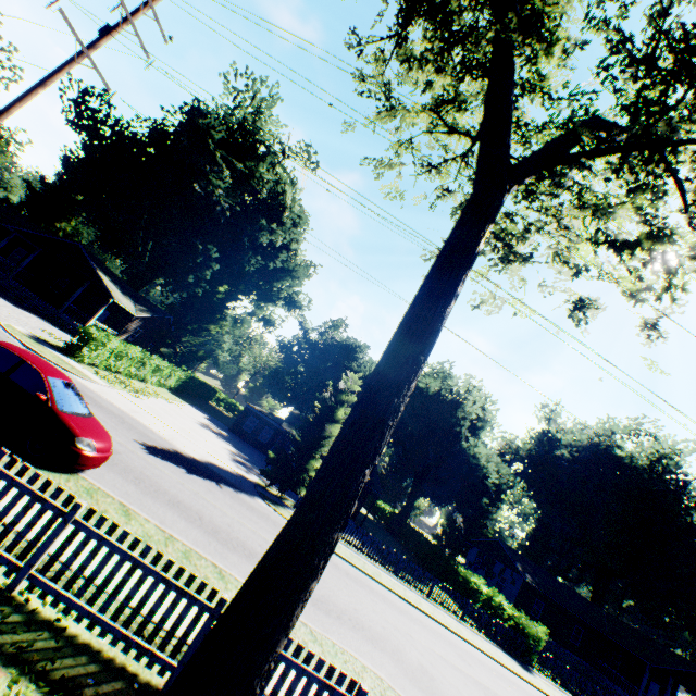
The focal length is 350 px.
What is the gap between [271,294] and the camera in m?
53.1

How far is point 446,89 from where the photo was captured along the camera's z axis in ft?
40.4

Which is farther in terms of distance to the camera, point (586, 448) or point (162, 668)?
point (586, 448)

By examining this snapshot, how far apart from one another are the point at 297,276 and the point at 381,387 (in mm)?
48601

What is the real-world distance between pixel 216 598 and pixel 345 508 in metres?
5.87

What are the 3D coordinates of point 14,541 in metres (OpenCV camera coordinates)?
(-4.64, 2.69, 4.85)

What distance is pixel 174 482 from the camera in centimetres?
1242

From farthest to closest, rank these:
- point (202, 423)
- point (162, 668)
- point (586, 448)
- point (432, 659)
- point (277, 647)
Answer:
point (586, 448) > point (202, 423) > point (432, 659) > point (162, 668) > point (277, 647)

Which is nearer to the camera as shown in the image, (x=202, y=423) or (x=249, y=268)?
(x=202, y=423)

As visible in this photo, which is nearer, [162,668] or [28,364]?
[162,668]

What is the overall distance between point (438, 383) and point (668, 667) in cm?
3211

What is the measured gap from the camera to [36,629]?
4.43 m

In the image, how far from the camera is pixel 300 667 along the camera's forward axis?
5.12m

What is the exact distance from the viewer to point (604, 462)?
186ft

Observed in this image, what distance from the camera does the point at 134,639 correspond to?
483cm

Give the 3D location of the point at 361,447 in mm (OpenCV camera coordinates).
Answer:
(146, 1066, 3727)

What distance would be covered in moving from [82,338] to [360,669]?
72.9 ft

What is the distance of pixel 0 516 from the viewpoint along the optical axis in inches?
192

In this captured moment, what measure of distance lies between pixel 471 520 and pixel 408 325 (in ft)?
234

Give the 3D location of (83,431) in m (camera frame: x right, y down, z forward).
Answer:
(-6.40, 2.01, 8.41)

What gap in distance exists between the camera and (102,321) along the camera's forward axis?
34.5m

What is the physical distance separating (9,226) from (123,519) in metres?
35.2

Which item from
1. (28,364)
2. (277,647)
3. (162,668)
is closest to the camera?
(277,647)
